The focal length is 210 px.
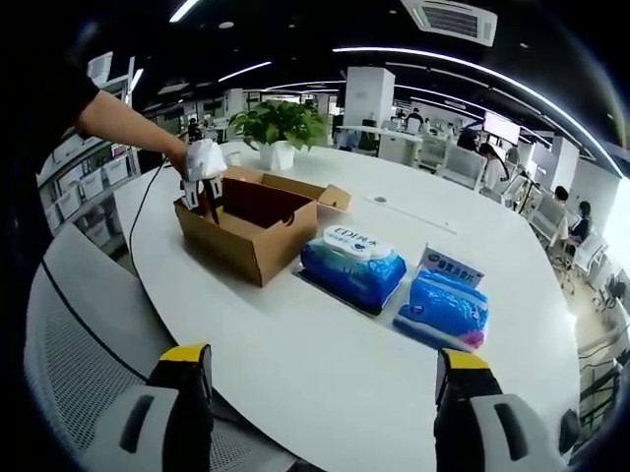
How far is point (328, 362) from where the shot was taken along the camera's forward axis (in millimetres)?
225

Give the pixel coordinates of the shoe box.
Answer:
(251, 236)

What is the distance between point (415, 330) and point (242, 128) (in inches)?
33.26

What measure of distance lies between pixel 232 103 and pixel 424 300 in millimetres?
7072

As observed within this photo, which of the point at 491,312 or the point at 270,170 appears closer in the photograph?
the point at 491,312

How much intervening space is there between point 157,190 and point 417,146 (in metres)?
3.478

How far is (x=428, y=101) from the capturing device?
447.4 centimetres

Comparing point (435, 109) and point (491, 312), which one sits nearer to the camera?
point (491, 312)

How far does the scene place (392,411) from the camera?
0.174 meters

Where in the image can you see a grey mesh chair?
(79,355)

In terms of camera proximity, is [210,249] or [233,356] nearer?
[233,356]

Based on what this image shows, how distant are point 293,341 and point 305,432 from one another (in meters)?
0.117

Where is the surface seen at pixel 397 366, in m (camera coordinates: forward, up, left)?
(0.220, -0.139, -0.088)

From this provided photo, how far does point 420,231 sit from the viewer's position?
0.471 meters

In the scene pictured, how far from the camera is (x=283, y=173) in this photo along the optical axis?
2.478 ft

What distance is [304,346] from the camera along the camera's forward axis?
0.240m

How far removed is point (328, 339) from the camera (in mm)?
250

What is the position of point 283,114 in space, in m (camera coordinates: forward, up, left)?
(0.624, 0.509, 0.155)

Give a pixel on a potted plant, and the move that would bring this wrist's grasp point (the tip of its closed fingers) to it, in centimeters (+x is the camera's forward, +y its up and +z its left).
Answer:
(279, 127), offset (51.9, 52.0, 18.2)

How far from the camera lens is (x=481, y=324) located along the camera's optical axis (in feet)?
0.667

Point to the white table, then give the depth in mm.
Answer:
[394, 211], 539 mm
